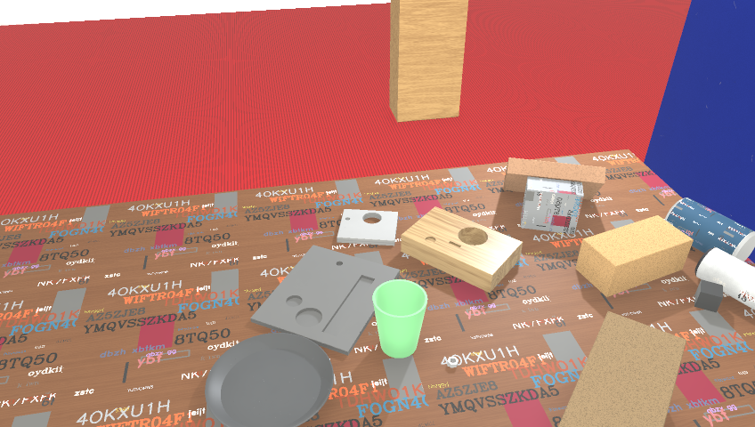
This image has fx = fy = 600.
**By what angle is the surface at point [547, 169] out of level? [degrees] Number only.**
43

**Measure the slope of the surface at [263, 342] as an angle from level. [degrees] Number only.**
36

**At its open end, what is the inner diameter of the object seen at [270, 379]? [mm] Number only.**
157

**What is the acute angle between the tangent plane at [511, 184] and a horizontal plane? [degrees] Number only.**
47

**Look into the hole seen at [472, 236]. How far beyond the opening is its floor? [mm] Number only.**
30

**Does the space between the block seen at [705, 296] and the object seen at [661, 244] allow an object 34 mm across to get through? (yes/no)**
yes

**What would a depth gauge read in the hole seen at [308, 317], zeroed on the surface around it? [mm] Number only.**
6

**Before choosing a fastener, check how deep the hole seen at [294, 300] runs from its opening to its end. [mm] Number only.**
6

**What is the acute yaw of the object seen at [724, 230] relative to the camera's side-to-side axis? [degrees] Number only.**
56

